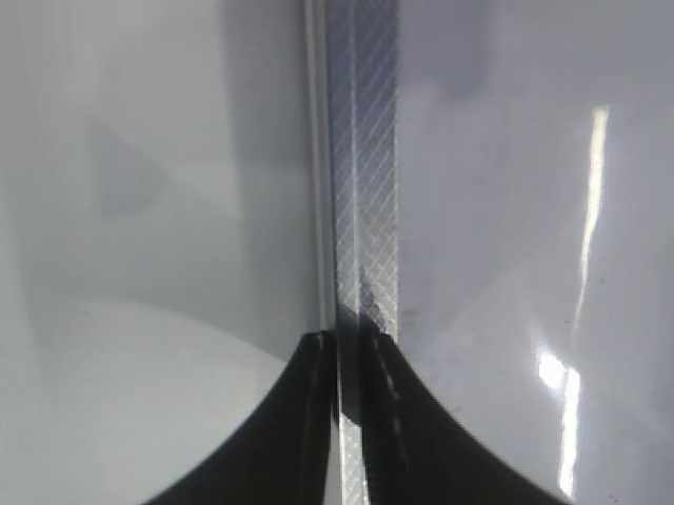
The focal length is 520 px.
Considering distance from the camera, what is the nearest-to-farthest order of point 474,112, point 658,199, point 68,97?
1. point 68,97
2. point 474,112
3. point 658,199

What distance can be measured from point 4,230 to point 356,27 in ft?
0.266

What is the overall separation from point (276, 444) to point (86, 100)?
0.242ft

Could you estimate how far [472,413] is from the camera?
0.148 metres

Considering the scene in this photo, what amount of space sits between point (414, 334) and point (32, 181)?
0.094m

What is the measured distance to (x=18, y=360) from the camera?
0.370 feet

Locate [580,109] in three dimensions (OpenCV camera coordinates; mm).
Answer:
(60, -31, 129)

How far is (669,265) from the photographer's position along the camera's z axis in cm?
15.1

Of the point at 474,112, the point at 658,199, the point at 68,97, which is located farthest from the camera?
the point at 658,199

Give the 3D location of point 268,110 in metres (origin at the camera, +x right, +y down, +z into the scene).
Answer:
(-0.015, -0.027, 0.111)

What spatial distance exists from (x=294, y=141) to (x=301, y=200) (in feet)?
0.045

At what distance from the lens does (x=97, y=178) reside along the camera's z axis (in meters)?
0.106

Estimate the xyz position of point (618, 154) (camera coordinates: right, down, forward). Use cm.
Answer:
(7.3, -2.1, 13.6)

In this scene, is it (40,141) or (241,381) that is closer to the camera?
(40,141)

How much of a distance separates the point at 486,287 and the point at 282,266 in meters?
0.055

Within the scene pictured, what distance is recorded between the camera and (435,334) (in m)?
0.137

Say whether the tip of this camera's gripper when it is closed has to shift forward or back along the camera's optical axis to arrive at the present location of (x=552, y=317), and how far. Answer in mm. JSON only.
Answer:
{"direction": "forward", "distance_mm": 25}

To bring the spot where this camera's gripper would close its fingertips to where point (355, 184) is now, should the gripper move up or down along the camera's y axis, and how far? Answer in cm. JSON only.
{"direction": "up", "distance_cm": 4.3}

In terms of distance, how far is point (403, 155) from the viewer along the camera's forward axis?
12.1cm

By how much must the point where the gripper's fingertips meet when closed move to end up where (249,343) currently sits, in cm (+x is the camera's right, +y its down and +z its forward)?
(-2.4, -0.5, 0.5)

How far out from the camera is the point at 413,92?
0.117m

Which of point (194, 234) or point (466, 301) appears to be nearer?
point (194, 234)

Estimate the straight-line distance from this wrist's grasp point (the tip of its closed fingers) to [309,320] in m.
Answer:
0.016

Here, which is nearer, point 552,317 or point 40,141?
point 40,141

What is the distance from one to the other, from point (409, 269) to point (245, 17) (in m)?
0.069

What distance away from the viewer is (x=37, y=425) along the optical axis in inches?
4.65

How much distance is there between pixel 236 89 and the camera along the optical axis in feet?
0.354
